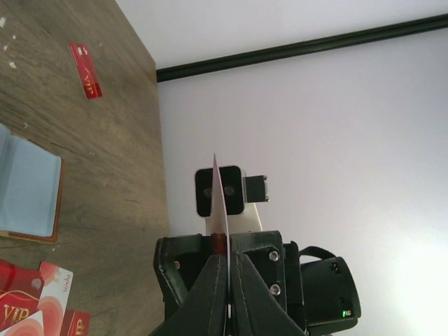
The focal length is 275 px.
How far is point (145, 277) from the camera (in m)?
0.539
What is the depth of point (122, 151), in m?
0.525
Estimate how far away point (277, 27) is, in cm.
77.5
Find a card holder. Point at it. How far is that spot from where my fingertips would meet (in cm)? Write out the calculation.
Where the fingertips would meet: pixel (228, 269), depth ≈ 9.5 cm
Card holder: pixel (31, 184), depth ≈ 28.2 cm
Ahead = object depth - fingertip depth = 28.2 - 9.5 = 18.7 cm
Right of the fingertips ≈ -20.4 cm
Down from the fingertips ≈ -1.9 cm
Straight-line distance = √(ahead² + right² + down²) = √(18.7² + (-20.4)² + (-1.9)²) = 27.7 cm
